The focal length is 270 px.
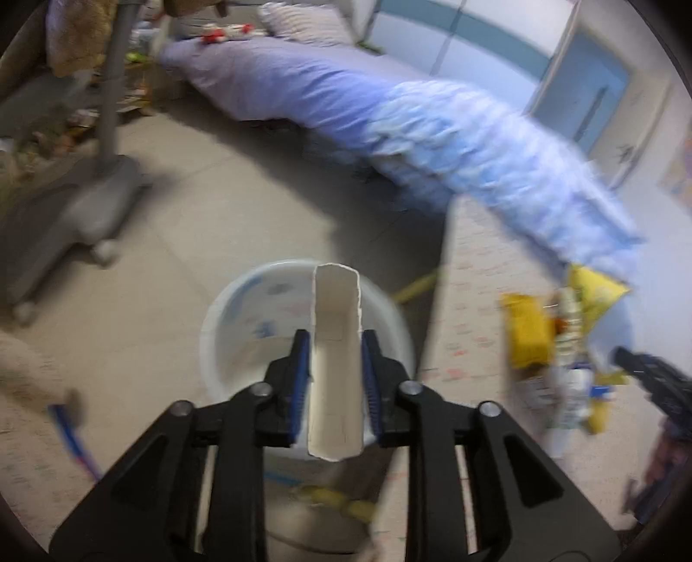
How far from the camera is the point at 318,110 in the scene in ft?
2.049

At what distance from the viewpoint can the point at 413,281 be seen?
28.55 inches

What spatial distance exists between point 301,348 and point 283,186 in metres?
0.801

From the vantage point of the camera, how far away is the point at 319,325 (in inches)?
5.18

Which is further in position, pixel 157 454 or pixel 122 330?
pixel 122 330

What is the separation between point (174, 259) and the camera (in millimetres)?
567

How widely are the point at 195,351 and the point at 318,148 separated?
773 millimetres

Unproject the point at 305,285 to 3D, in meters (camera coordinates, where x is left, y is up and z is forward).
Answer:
(0.032, -0.014, 0.287)

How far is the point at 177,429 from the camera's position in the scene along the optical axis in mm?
54

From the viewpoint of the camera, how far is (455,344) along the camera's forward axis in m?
0.250

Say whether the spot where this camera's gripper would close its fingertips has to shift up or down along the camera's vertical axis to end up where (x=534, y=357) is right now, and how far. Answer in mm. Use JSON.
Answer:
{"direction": "down", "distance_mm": 61}

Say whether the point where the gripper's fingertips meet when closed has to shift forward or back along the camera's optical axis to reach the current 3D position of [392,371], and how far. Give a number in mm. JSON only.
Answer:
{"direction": "back", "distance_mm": 43}

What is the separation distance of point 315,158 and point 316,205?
24.5 cm

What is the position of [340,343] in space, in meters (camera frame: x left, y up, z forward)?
(-0.002, -0.035, 0.127)

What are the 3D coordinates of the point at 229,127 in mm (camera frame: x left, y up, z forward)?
(473, 649, 997)

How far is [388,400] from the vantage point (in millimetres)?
73

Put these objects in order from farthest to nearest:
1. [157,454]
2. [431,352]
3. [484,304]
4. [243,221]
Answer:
[243,221] → [484,304] → [431,352] → [157,454]

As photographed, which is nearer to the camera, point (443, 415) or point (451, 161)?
point (443, 415)

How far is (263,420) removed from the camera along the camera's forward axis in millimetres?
66

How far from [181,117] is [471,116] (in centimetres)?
128.9

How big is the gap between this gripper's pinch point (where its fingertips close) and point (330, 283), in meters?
0.030

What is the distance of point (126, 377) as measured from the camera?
378 millimetres

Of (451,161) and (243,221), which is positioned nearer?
(451,161)

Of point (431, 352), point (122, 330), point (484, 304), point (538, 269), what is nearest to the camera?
point (431, 352)

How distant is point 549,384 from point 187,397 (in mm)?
565

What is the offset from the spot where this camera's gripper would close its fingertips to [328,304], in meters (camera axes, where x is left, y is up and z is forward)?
(0.004, 0.018, 0.007)

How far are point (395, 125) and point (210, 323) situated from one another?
0.480 metres
